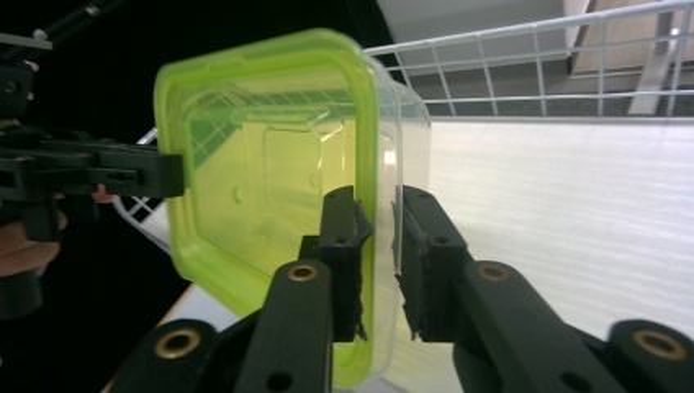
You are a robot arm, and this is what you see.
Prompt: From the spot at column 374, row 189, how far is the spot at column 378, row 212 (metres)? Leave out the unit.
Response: 0.006

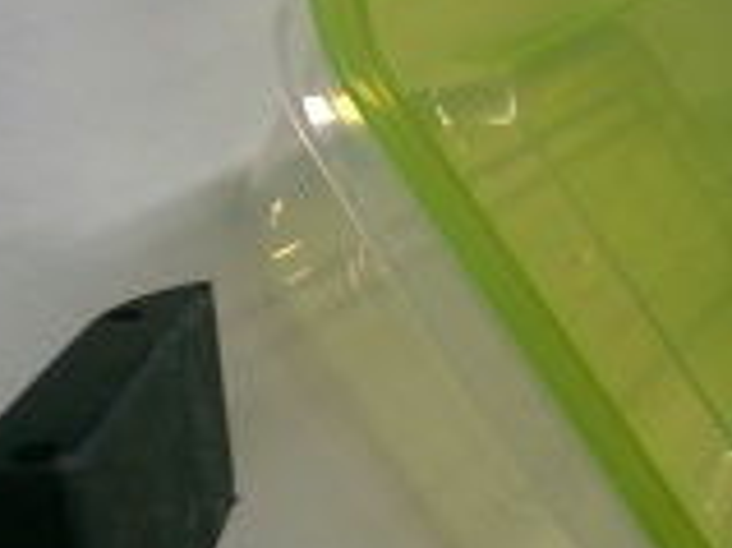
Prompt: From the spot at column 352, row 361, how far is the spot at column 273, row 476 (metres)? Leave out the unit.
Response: 0.024

